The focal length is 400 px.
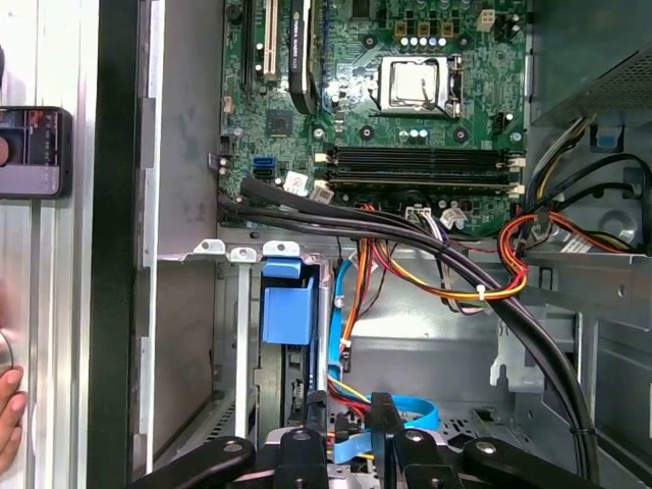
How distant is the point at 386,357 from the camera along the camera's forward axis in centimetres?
34.1

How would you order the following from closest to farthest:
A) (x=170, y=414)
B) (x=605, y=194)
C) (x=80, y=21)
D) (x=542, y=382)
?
(x=170, y=414)
(x=542, y=382)
(x=605, y=194)
(x=80, y=21)

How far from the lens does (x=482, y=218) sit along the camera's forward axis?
1.054 feet

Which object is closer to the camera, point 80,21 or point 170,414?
point 170,414

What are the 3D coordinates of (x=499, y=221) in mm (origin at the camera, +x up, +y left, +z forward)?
(22, -139, 321)

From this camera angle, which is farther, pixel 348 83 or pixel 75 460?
pixel 75 460

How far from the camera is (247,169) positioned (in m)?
0.329

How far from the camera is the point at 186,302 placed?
0.281m

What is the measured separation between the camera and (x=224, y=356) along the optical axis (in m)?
0.345

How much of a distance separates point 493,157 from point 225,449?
0.952ft

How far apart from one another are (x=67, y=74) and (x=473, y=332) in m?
0.420

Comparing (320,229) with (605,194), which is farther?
(605,194)

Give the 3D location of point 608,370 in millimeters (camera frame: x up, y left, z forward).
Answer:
(-65, -151, 213)

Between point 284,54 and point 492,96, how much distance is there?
0.171m

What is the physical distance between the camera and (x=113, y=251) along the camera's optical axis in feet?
0.575

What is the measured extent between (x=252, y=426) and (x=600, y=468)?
0.183 metres

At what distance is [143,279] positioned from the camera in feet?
0.594

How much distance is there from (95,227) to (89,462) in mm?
103

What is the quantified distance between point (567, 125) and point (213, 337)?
1.107 ft

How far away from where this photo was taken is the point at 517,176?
1.017ft

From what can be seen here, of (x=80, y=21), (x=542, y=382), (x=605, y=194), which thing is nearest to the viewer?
(x=542, y=382)

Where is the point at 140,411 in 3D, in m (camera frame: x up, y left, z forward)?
(-0.073, 0.085, 0.181)

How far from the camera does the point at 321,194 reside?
0.269 metres
